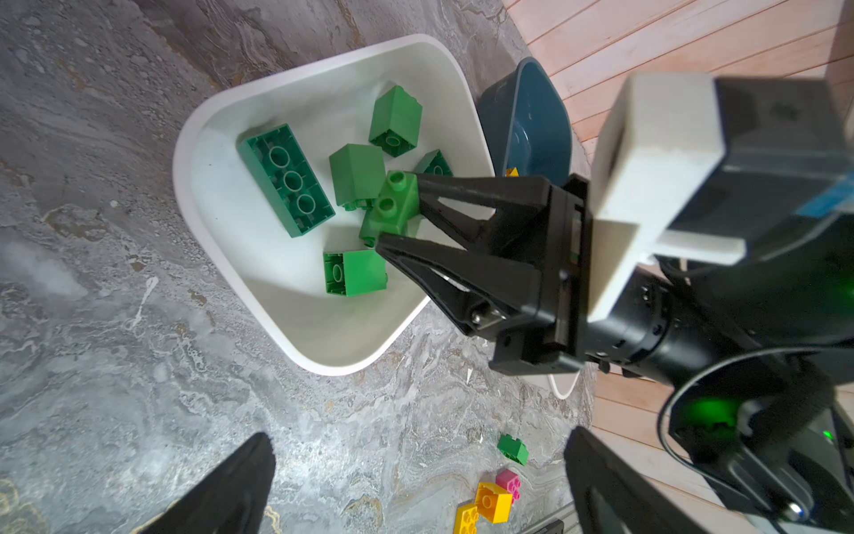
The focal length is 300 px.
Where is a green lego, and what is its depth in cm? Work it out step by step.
Location: (396, 125)
Opposite edges: (372, 116), (419, 125)
Span in the image = √((419 − 372)² + (125 − 116)²) = 48 px
Physical span ≈ 4.2 cm
Depth = focal length × physical span / span in the image = 300 × 4.2 / 48 = 26.2 cm
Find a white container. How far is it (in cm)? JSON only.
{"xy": [333, 332], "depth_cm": 23.1}
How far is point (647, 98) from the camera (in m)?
0.077
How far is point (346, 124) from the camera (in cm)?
25.4
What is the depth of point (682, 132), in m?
0.070
